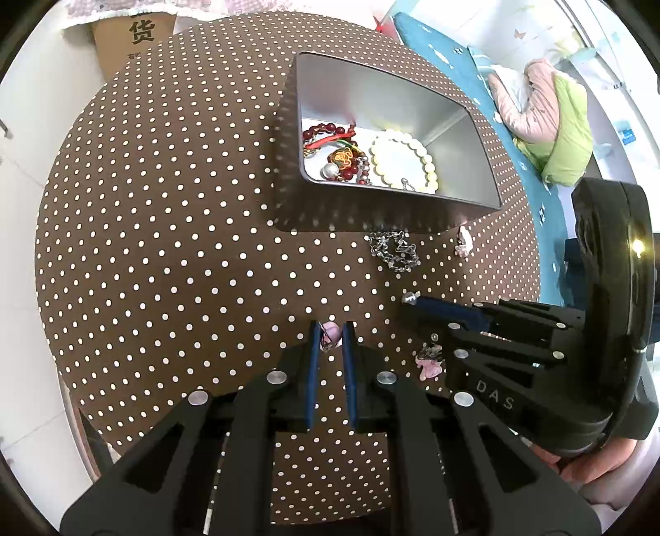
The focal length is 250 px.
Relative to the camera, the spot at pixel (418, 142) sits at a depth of 20cm.
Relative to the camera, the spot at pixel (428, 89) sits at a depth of 14cm.
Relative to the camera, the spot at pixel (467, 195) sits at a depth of 18cm.
